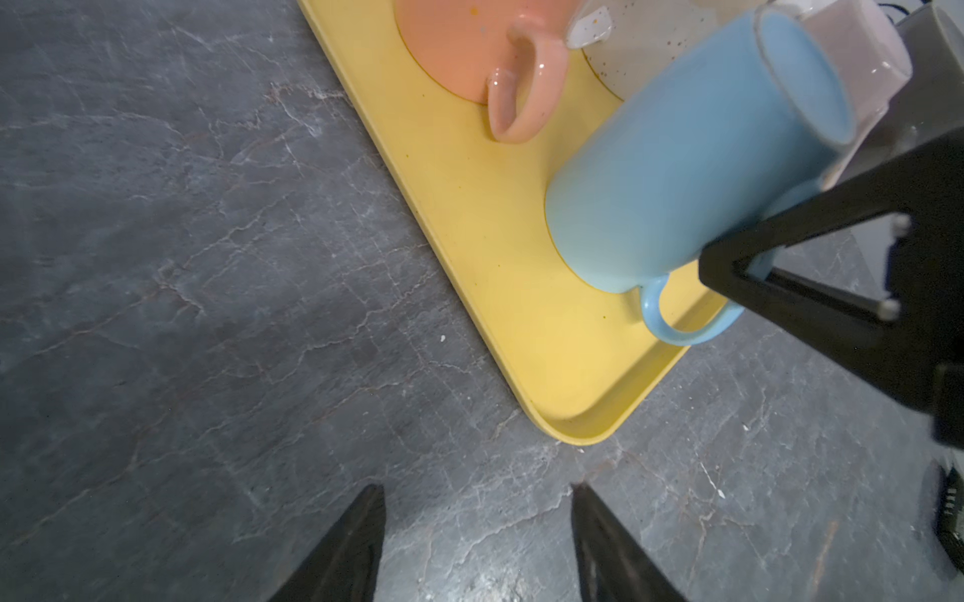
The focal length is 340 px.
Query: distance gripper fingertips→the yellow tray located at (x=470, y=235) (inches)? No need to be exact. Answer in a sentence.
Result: From the end effector fingertips to the yellow tray located at (x=470, y=235) it is 4 in.
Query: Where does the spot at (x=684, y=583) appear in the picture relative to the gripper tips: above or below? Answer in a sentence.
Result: In the picture, the spot at (x=684, y=583) is below the gripper tips.
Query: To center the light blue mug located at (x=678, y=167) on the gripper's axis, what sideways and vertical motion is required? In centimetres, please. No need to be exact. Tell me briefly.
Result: You'd move 8 cm right and 7 cm up.
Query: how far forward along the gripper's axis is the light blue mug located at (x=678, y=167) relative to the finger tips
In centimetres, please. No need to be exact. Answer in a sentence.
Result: The approach depth from the fingertips to the light blue mug located at (x=678, y=167) is about 8 cm.
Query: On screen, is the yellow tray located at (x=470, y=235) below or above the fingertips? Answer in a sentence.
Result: In the picture, the yellow tray located at (x=470, y=235) is above the fingertips.
